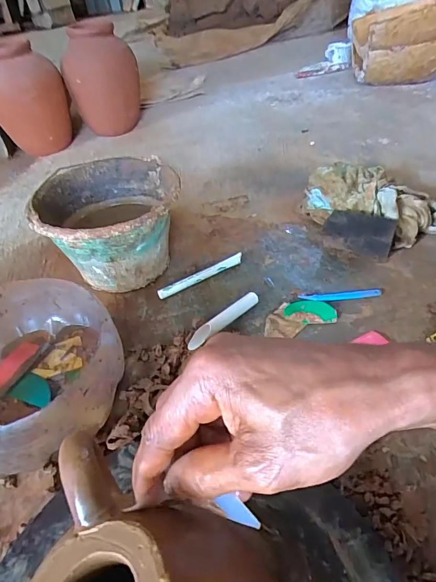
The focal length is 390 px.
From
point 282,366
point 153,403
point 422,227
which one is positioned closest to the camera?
point 282,366

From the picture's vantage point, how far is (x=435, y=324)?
23.17 inches

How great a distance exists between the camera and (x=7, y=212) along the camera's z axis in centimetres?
100.6

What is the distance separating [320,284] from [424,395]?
50.9 cm

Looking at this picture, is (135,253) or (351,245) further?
(351,245)

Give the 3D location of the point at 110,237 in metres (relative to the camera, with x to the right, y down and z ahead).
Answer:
(-0.160, -0.080, 0.587)

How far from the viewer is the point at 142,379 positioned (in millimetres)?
566

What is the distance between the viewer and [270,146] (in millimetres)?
1088

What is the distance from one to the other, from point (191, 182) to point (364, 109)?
0.579m

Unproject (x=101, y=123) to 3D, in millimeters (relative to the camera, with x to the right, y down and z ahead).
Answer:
(-379, -544, 1281)

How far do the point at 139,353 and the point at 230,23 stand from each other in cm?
233.5

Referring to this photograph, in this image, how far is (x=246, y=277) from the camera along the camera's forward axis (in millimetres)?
721

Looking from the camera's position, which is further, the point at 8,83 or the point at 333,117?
the point at 333,117

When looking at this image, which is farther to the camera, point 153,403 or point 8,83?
point 8,83

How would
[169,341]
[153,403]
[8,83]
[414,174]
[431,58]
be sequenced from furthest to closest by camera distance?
[431,58], [8,83], [414,174], [169,341], [153,403]

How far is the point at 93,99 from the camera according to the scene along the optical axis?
122.1cm

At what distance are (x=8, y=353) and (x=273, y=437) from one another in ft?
1.810

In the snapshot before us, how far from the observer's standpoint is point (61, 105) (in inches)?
46.02

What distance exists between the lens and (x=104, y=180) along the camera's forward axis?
0.769 metres

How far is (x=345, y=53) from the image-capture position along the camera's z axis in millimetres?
1487

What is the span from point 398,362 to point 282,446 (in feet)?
0.233

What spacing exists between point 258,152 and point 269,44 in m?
1.264

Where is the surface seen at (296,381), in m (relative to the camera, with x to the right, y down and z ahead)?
(0.036, 0.042, 0.182)
